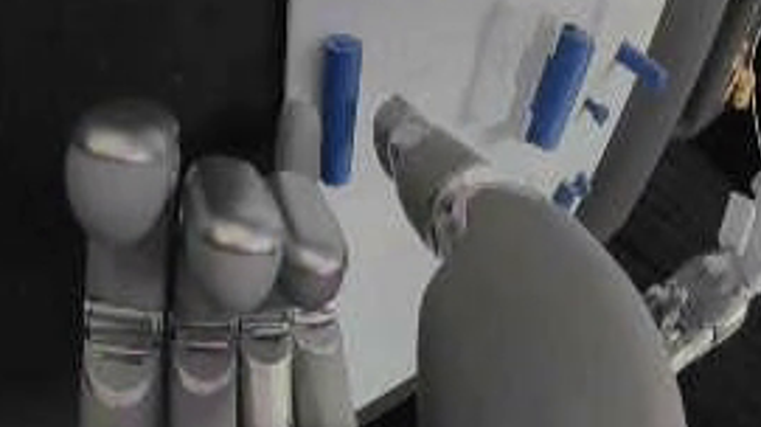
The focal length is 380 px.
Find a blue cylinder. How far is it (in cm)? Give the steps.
Location: (565, 71)
Endpoints: (539, 143), (580, 30)
Span in pixels = sqrt((580 - 539)**2 + (143 - 30)**2) = 120 px
True span ~ 5.9 cm
Depth = focal length * true span / span in pixels = 380 * 5.9 / 120 = 18.7 cm
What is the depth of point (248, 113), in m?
0.143
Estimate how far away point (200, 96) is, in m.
0.129
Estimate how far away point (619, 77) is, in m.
0.279
